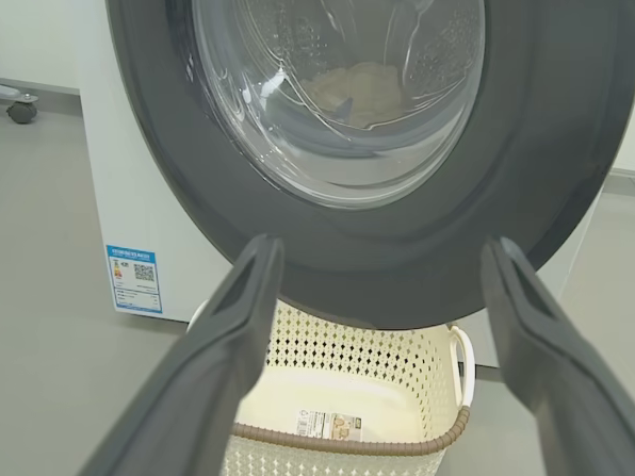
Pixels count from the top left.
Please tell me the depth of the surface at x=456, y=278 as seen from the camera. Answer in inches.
Around 14.8 inches.

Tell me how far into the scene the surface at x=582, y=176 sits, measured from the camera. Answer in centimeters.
About 27.7 centimeters.

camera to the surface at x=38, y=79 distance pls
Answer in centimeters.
About 140.2 centimeters from the camera.

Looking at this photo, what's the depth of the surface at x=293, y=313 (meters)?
Maybe 0.687 meters.

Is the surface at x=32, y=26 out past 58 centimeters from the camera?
yes

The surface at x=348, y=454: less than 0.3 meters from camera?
no

